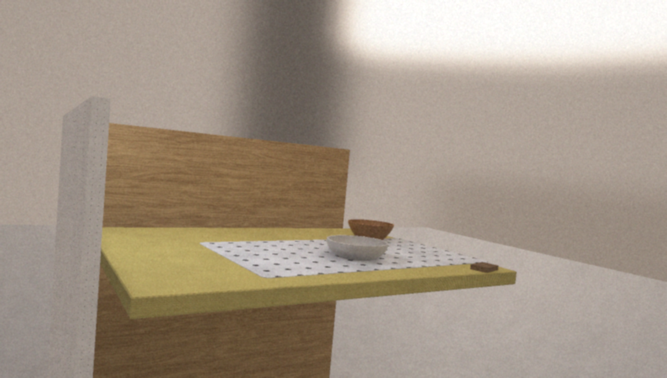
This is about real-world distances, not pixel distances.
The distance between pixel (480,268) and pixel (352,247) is 268 mm.
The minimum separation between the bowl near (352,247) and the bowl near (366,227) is 139 mm.
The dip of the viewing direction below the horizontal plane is 3 degrees.
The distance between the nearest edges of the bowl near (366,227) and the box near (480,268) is 267 mm.
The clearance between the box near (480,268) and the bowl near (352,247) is 174 mm.
